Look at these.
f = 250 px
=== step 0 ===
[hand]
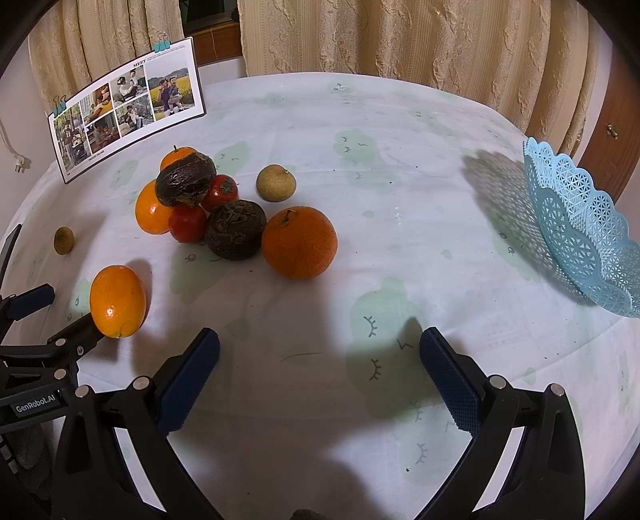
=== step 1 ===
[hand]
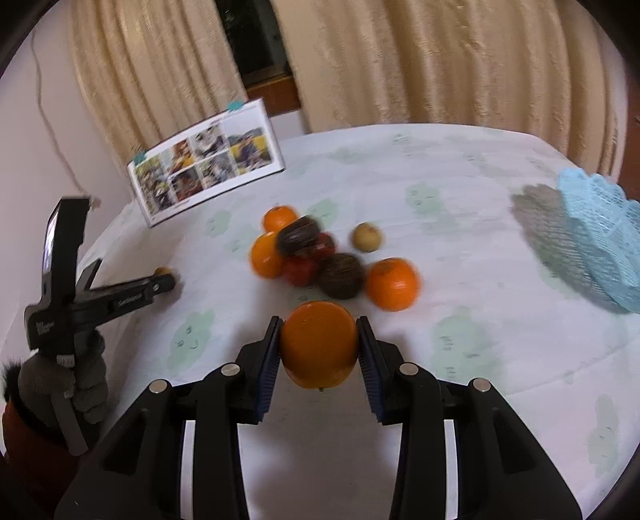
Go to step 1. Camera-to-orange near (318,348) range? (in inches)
roughly 3.9 inches
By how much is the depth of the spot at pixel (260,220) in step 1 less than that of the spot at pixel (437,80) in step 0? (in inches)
5.8 inches
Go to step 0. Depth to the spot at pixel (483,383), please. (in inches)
roughly 2.4 inches
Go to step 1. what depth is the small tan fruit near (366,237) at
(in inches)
roughly 8.3 inches
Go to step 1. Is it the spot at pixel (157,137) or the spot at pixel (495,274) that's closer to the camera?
the spot at pixel (495,274)
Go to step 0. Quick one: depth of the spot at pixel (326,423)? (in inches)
roughly 3.6 inches
